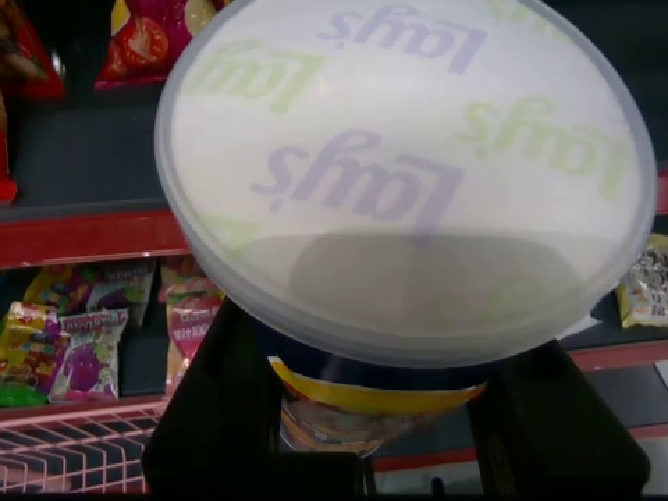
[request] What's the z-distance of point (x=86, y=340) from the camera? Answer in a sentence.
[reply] Point (x=86, y=340) sits 69.9 cm from the camera.
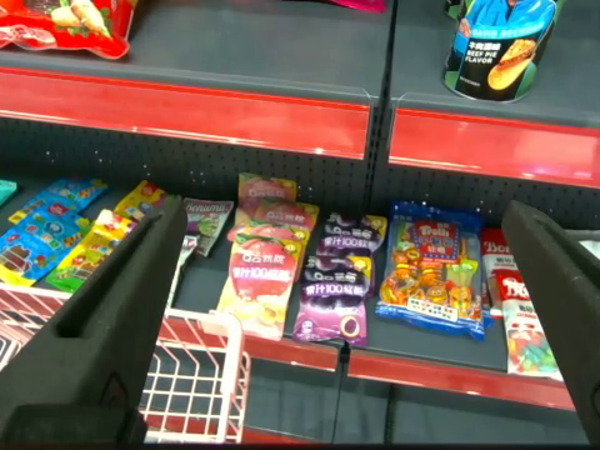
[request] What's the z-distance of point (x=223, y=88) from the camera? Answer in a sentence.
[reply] Point (x=223, y=88) sits 31.0 cm from the camera.
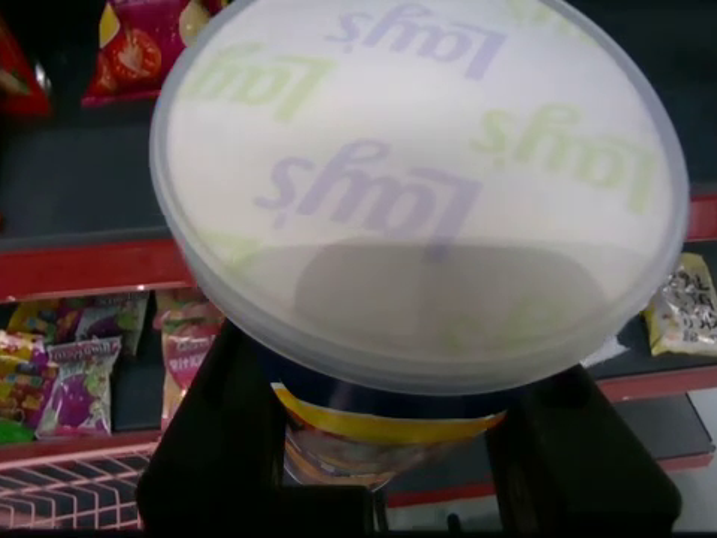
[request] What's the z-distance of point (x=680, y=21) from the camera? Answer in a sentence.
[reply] Point (x=680, y=21) sits 55.8 cm from the camera.
